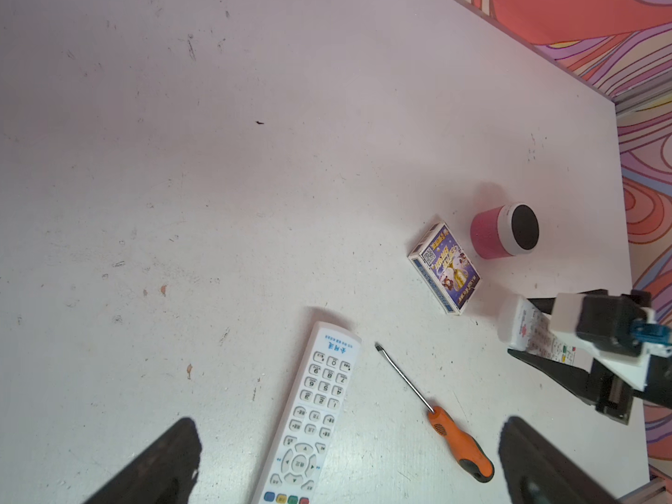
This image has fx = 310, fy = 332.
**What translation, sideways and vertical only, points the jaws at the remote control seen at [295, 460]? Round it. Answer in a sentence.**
Move the gripper 4 cm to the left and 17 cm down.

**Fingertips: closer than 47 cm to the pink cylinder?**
Yes.

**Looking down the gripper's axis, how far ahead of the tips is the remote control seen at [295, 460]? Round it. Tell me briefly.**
The remote control seen at [295, 460] is 10 cm ahead.

